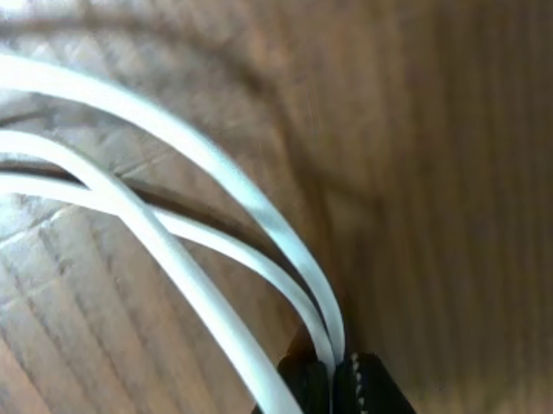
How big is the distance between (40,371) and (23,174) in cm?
3.6

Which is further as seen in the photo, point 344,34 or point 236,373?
point 236,373

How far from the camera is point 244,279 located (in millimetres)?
85

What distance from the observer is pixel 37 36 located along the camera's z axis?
2.73 inches

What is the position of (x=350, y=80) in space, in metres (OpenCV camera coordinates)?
(0.011, -0.019, 0.074)

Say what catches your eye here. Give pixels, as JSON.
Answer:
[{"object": "white cable", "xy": [103, 183]}]

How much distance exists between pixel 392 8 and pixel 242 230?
0.132 ft

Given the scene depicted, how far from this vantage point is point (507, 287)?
9.1cm

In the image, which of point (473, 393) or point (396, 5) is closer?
point (396, 5)

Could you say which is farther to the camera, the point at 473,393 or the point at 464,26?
the point at 473,393

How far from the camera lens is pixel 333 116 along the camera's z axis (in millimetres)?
76

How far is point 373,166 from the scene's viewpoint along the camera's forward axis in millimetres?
80

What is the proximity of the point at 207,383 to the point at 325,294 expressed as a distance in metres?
0.029

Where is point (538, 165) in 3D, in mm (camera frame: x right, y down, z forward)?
(44, -7, 81)

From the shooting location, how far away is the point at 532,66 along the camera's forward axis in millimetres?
75

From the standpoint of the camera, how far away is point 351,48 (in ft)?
0.237

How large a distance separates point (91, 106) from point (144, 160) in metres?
0.010

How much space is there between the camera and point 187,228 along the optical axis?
3.12 inches
